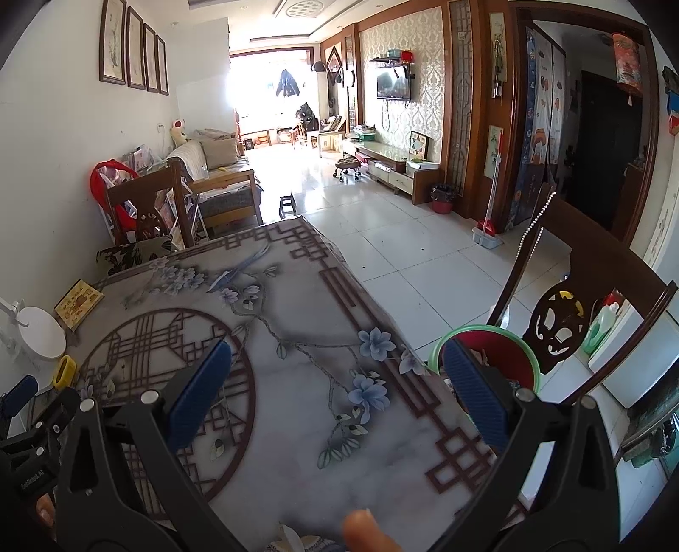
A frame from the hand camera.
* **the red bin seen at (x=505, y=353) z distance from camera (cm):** 47
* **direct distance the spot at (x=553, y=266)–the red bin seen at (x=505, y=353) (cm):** 192
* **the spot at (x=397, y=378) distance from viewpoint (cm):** 35
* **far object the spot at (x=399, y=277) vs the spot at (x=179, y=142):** spot at (x=179, y=142)
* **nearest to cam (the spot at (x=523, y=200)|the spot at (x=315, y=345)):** spot at (x=315, y=345)
